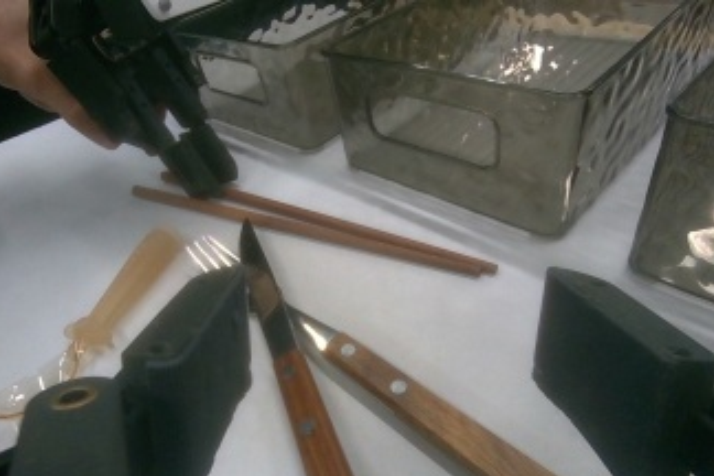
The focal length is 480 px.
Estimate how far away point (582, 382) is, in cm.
8.6
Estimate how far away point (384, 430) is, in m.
0.179
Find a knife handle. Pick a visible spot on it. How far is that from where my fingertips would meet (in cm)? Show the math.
Where the fingertips would meet: at (387, 292), depth ≈ 11.2 cm
Knife handle: at (336, 468), depth ≈ 16.1 cm
Ahead = object depth − fingertip depth = 16.1 − 11.2 = 4.9 cm
Right of the fingertips ≈ -1.3 cm
Down from the fingertips ≈ 6.2 cm
Straight-line distance = √(ahead² + right² + down²) = √(4.9² + (-1.3)² + 6.2²) = 8.0 cm
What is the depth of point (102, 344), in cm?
23.5
